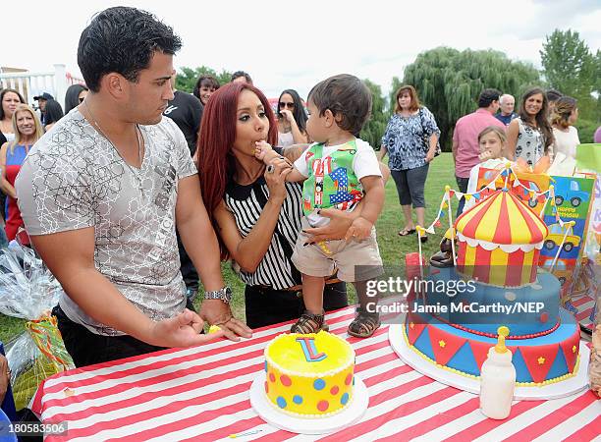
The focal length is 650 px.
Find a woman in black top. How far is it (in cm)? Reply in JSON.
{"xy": [256, 204], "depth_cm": 188.5}
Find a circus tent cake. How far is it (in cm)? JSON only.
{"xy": [501, 286], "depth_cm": 144.2}
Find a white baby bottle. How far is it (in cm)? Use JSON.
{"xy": [498, 379], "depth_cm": 130.5}
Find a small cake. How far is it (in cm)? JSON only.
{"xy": [309, 374], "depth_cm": 132.1}
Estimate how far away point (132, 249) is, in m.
1.562
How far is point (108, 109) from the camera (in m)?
1.504
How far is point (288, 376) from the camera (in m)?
1.328
